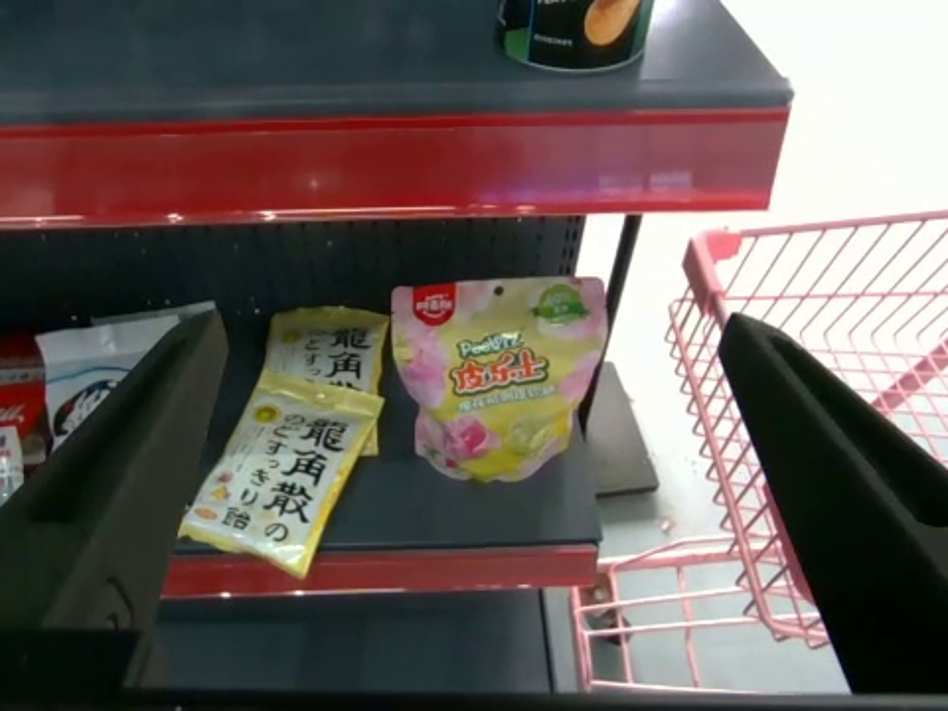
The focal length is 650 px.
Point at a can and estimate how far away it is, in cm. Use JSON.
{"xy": [573, 36], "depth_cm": 25.5}
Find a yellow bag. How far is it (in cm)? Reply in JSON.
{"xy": [271, 490], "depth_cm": 58.2}
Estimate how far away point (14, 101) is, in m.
0.260
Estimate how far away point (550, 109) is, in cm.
25.2
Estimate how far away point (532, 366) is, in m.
0.527
